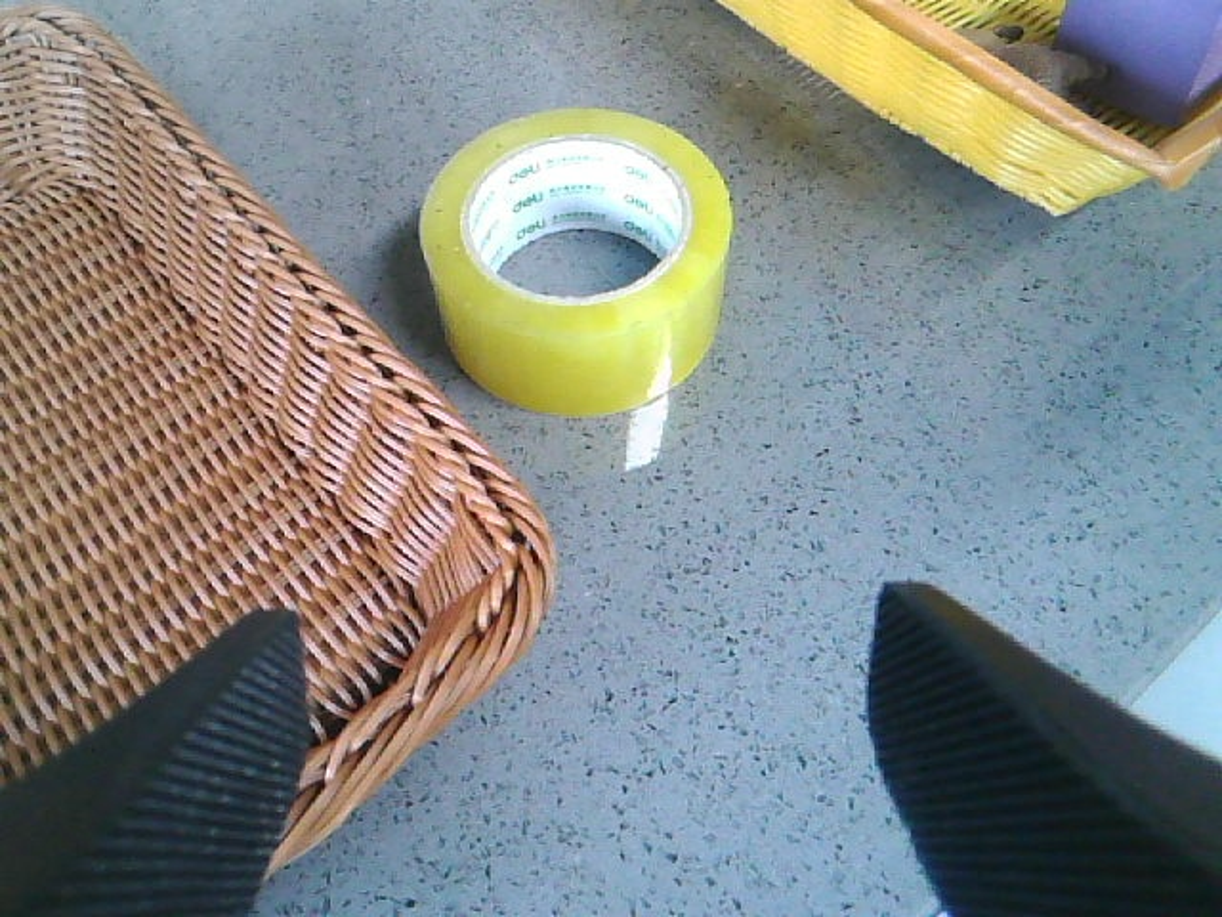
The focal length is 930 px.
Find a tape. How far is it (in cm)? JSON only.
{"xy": [562, 170], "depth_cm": 36.9}
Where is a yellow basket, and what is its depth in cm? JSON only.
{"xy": [898, 56], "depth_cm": 37.3}
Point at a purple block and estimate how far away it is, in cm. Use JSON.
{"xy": [1159, 46], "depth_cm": 36.1}
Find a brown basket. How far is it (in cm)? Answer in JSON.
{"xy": [222, 447], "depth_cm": 32.4}
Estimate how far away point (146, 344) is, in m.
0.348
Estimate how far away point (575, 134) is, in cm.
35.8
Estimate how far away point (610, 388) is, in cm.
33.3
